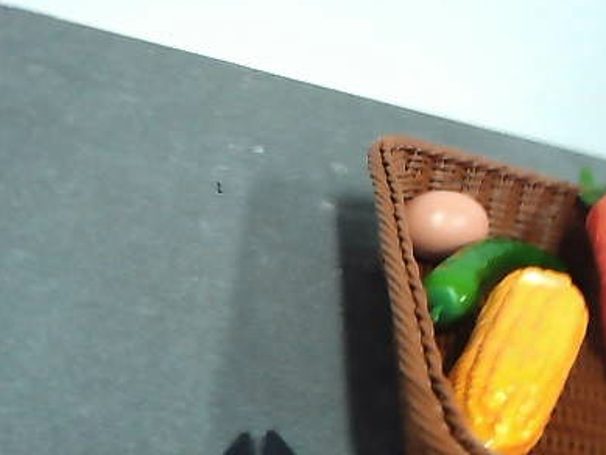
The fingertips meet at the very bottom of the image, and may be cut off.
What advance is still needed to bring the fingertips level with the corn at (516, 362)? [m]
0.158 m from the fingertips.
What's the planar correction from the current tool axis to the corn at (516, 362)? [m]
Aligning the claw with the corn at (516, 362) in the gripper's frame takes 0.105 m to the right and 0.063 m down.
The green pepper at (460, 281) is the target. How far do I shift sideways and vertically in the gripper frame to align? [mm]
You'd move 103 mm to the right and 58 mm down.
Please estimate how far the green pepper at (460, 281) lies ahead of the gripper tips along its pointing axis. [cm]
About 24.0 cm along the axis.
